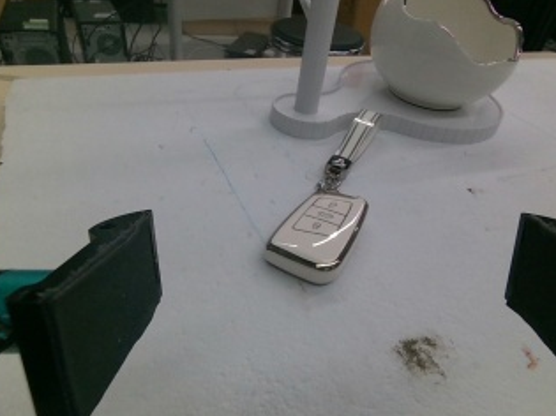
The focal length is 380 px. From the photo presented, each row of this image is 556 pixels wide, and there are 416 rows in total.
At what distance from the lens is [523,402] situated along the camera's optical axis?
159 mm

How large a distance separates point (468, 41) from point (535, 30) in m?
1.270

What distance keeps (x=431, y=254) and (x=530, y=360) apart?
7.2 centimetres

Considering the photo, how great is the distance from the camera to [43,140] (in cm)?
27.1

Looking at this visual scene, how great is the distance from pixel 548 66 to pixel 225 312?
655 millimetres

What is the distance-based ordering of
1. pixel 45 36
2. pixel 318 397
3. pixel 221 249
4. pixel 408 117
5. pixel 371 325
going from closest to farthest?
pixel 318 397 → pixel 371 325 → pixel 221 249 → pixel 408 117 → pixel 45 36

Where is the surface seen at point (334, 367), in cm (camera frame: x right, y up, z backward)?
(2.4, -6.9, -16.4)

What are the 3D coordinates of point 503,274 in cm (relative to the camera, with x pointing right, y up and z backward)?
(13.2, -3.9, -21.8)

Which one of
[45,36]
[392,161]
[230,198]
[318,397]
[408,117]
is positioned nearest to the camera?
[318,397]

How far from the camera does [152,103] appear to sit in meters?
0.330

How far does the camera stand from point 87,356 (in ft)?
0.212

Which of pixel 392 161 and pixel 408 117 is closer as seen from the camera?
pixel 392 161

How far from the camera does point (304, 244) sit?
197 mm

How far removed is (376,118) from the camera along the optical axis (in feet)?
1.029

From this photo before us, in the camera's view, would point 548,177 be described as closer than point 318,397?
No

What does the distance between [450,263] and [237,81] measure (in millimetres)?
270

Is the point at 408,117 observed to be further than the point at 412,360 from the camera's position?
Yes

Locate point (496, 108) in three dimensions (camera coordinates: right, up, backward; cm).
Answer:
(22.3, 10.2, -37.9)

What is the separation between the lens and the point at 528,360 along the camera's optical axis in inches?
6.90

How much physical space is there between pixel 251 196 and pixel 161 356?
0.116 m

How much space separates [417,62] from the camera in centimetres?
31.6

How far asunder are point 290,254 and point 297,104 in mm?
167

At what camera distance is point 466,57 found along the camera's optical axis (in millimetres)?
296
